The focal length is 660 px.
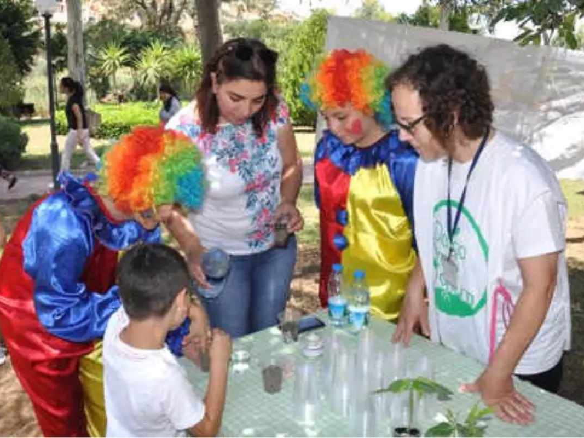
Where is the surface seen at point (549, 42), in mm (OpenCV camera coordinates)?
(1552, -1063, 3967)

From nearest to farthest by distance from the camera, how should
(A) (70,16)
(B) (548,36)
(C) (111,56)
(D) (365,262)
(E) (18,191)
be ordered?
(D) (365,262) < (B) (548,36) < (E) (18,191) < (A) (70,16) < (C) (111,56)

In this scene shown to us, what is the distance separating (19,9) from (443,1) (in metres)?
25.0

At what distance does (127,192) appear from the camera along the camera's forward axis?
2.38 metres

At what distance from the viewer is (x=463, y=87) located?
2.01m

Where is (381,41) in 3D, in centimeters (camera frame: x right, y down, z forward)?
(102, -202, 750)

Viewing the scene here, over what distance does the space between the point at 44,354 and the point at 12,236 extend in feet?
1.60

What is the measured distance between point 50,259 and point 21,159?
12924 millimetres

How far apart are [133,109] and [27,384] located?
2056 cm

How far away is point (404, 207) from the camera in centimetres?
293

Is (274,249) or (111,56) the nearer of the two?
(274,249)

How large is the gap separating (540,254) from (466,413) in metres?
0.56

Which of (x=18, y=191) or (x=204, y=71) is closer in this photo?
(x=204, y=71)

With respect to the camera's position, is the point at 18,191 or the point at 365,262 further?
the point at 18,191

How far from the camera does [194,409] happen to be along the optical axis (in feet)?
6.43

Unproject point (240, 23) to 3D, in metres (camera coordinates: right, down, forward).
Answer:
(-4.59, -17.40, 58.75)

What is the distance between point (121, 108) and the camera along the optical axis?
2314 centimetres

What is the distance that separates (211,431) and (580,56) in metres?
7.95

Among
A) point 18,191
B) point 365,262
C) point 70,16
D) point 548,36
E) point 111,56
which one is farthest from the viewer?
point 111,56

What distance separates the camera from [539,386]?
228 cm

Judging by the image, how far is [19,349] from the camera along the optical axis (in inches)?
103

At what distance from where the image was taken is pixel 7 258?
2.62 metres

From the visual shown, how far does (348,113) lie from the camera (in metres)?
3.05
